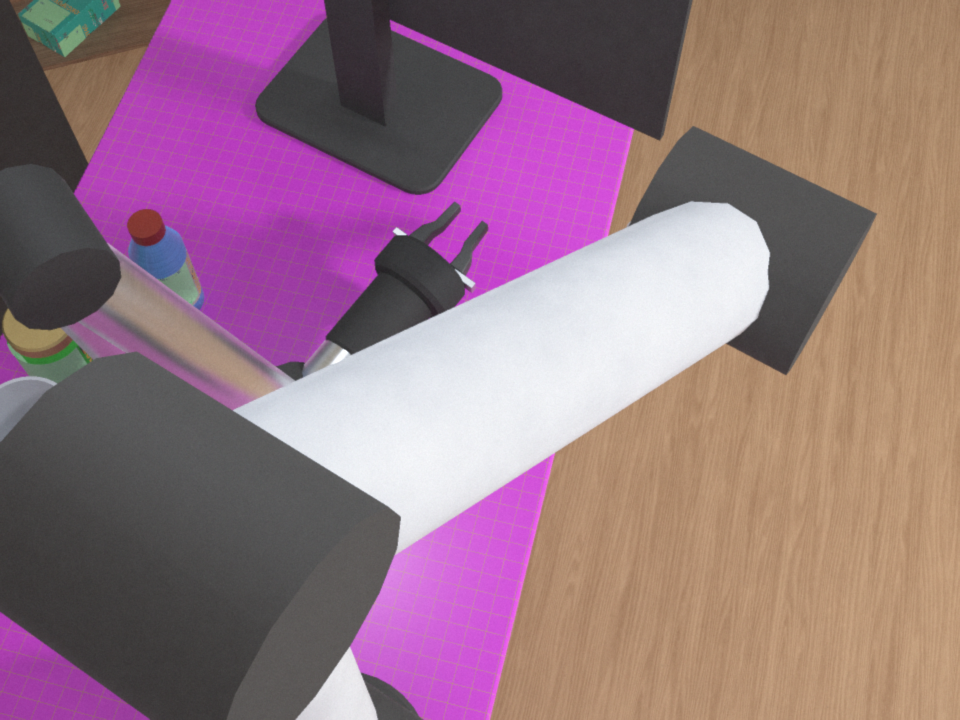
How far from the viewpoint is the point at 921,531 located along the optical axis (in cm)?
191.3

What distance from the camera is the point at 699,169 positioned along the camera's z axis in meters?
0.682

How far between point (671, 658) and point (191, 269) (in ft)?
3.539

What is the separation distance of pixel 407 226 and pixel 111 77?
4.729ft

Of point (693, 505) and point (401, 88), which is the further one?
point (693, 505)

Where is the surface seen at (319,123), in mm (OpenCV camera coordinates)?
(-164, -242, 1207)

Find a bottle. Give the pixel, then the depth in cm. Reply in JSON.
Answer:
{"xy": [163, 255], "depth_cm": 102.5}

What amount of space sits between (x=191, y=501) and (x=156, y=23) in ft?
7.280

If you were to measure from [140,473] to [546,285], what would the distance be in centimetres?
23.4

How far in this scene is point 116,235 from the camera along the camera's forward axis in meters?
1.155

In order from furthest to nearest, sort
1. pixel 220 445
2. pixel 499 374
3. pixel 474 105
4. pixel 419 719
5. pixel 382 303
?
1. pixel 474 105
2. pixel 382 303
3. pixel 419 719
4. pixel 499 374
5. pixel 220 445

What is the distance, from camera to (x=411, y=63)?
1.244 meters

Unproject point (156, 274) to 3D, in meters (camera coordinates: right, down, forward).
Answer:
(-0.284, -0.075, 1.035)

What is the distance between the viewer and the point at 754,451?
1.979 metres

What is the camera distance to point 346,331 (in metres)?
0.998

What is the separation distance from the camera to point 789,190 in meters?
0.677

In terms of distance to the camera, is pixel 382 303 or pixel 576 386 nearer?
pixel 576 386

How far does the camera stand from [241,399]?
0.904m
